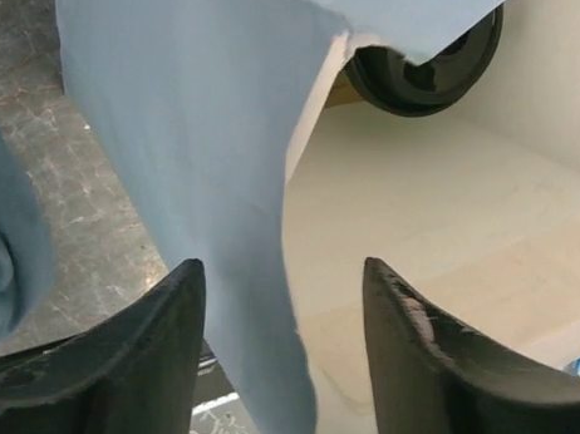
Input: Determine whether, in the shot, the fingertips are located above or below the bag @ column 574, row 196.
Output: below
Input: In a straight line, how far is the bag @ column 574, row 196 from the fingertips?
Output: about 0.170 meters
